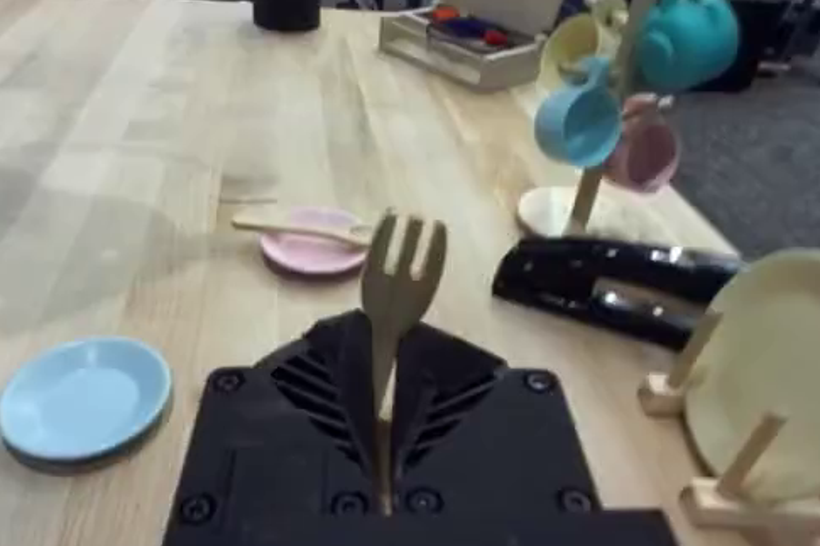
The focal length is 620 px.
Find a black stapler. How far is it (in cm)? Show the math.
Location: (636, 288)
Endpoints: (608, 327), (622, 242)
Size in pixels = √((622 - 608)² + (327 - 242)²) = 86 px
True size ≈ 5.5 cm
Depth = focal length × true size / size in pixels = 620 × 5.5 / 86 = 39.7 cm
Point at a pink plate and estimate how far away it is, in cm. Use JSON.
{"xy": [310, 254], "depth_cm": 42.5}
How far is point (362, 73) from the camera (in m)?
0.739
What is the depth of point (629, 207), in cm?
53.1
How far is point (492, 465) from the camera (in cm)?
12.0
